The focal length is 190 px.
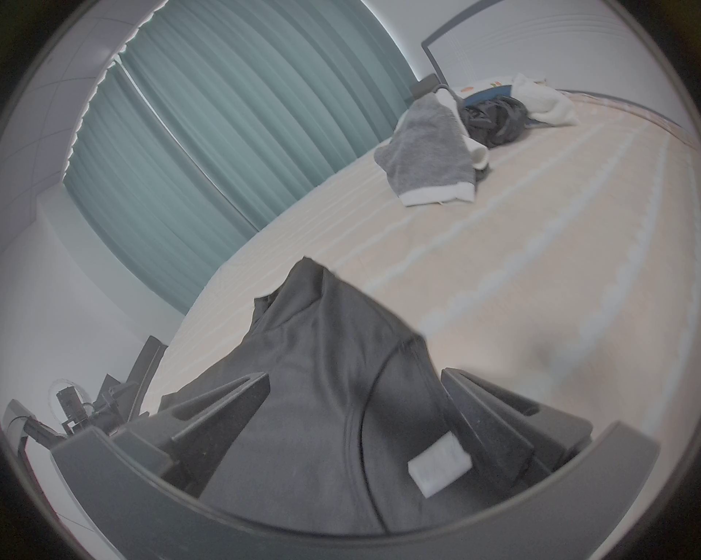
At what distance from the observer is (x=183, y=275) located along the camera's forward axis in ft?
5.23

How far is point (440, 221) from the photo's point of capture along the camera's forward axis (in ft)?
0.68

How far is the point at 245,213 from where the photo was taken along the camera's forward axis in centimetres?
136.0

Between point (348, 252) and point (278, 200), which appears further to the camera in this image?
point (278, 200)

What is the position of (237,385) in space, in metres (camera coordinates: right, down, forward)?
(-0.050, 0.047, 0.069)

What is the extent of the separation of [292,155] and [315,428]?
4.914ft

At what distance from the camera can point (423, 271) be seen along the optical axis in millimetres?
173

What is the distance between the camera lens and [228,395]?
0.202 feet

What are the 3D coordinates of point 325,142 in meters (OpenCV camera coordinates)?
(-0.172, -0.974, 1.158)

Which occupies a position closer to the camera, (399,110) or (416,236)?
(416,236)

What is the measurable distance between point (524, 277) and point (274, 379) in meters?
0.25

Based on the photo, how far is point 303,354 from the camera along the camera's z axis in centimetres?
17.9

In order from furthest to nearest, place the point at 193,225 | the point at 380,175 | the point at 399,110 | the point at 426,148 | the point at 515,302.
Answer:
the point at 193,225 → the point at 399,110 → the point at 380,175 → the point at 426,148 → the point at 515,302

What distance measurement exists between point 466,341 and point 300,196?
1.49m

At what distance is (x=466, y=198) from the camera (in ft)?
0.65

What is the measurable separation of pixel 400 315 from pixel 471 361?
2.65 inches

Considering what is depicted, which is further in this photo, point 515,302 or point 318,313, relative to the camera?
point 318,313

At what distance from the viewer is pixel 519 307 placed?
4.00 inches

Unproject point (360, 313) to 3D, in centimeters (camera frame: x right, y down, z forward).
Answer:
(1.0, 3.1, 17.1)

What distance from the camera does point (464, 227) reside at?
7.00 inches

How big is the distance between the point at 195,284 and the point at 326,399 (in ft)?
7.46

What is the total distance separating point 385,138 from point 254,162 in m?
0.98

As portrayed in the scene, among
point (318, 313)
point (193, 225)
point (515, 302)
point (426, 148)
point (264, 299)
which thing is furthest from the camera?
point (193, 225)
